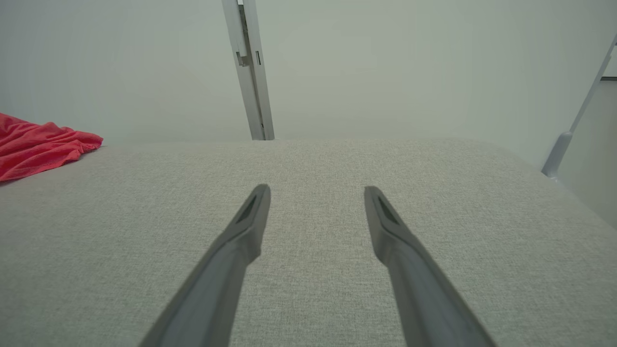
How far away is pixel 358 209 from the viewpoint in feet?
0.90

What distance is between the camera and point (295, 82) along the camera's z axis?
0.69 m

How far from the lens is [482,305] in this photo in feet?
0.60

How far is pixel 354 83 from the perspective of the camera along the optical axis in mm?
683

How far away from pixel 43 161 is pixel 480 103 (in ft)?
3.48

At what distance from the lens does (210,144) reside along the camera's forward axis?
0.47 metres

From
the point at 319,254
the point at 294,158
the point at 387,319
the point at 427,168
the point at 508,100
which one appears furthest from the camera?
the point at 508,100

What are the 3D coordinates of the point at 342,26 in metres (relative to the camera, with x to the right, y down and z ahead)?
(0.090, -0.380, 0.608)

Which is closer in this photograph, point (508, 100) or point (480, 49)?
point (480, 49)

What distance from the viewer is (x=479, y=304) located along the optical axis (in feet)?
0.60

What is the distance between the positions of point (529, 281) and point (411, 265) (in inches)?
8.41

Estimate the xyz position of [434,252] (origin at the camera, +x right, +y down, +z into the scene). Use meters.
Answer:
(0.120, 0.075, 0.223)

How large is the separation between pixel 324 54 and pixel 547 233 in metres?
0.60

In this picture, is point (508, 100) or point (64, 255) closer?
point (64, 255)

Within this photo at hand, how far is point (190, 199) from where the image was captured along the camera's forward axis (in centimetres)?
30.3

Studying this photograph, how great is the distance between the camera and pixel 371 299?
0.19 metres

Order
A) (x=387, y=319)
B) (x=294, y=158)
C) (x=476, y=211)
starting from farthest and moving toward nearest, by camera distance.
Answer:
(x=294, y=158) → (x=476, y=211) → (x=387, y=319)

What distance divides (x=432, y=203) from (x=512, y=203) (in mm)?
98

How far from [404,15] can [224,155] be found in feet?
1.85

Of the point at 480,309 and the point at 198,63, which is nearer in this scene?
the point at 480,309

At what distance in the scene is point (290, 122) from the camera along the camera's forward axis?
0.76 m

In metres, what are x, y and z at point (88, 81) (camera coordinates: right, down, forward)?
(-0.680, -0.286, 0.708)

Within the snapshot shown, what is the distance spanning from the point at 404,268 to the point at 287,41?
68.5 cm
